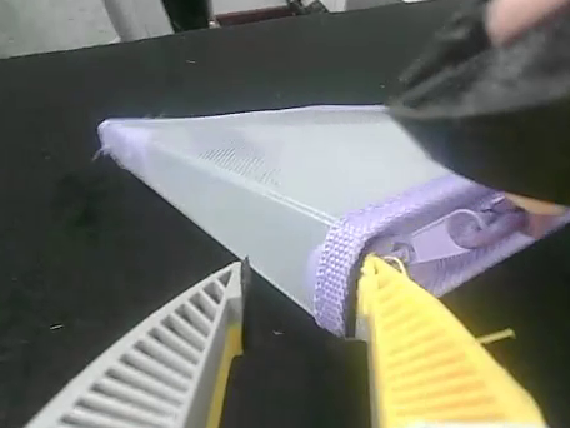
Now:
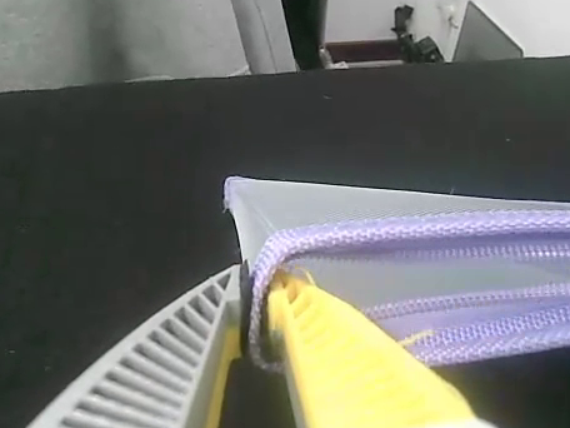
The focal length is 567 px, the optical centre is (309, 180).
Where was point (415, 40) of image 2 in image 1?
[305, 4]
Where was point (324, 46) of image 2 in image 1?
[214, 19]
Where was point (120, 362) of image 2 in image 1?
on the gripper
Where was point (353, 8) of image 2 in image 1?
out of view
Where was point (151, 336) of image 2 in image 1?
on the gripper
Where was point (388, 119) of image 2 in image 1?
[262, 73]
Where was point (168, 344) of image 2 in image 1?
on the gripper
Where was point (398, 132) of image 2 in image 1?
[273, 85]
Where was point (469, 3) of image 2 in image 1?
out of view
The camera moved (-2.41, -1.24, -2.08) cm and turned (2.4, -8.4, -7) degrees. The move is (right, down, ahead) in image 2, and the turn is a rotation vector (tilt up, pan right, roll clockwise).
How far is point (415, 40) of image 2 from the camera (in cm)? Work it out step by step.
Match in image 1: (305, 4)
Lens distortion: small
With the camera's turn undone = (305, 4) rotated by (-2.4, 8.4, 7) degrees = (408, 34)
Shift in x = 408 − 415 = -7 px, too small to triangulate
Estimated depth ≈ 166.0 cm
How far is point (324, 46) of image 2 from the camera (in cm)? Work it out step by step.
Match in image 1: (214, 19)
Lens distortion: small
With the camera's turn undone = (214, 19) rotated by (-2.4, 8.4, 7) degrees = (317, 41)
Shift in x = 317 − 324 = -7 px, too small to triangulate
Estimated depth ≈ 171.1 cm
